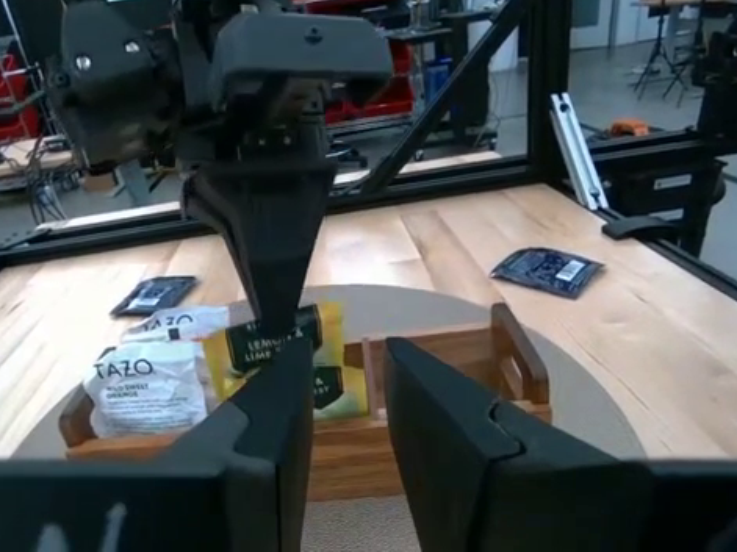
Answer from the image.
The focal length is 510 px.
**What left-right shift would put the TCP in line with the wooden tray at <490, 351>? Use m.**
right 0.098

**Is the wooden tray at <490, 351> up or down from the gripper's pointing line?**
down

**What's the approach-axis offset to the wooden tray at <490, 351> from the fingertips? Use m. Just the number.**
0.166

